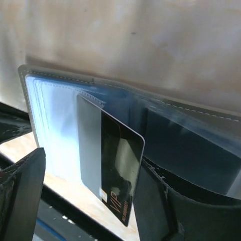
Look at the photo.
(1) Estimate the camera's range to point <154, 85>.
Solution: 12.1 centimeters
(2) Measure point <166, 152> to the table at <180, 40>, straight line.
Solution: 6.4 centimeters
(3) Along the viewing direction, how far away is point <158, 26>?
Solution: 10.5 centimeters
